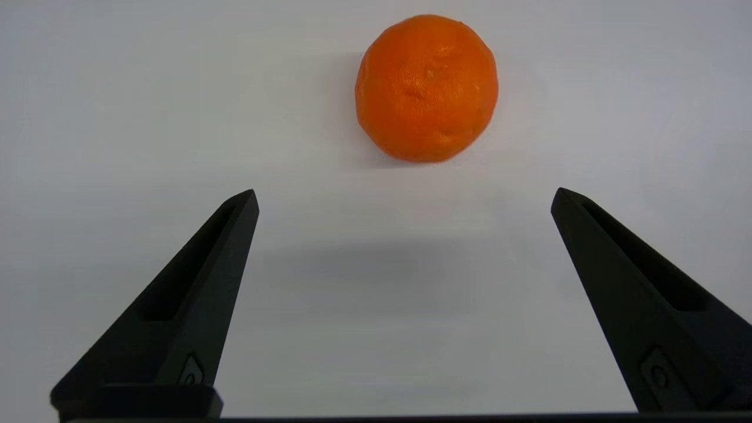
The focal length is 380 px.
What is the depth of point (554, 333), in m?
0.266
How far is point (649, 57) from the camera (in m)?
0.243
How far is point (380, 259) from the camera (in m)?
0.258
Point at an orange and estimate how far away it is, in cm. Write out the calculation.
Pixel: (426, 86)
Endpoints: (358, 72), (494, 106)
Apparent size = sqrt((494 - 358)^2 + (106 - 72)^2) = 140 px
Actual size ≈ 7.0 cm
Distance = focal length * actual size / apparent size = 380 * 7.0 / 140 = 19.0 cm
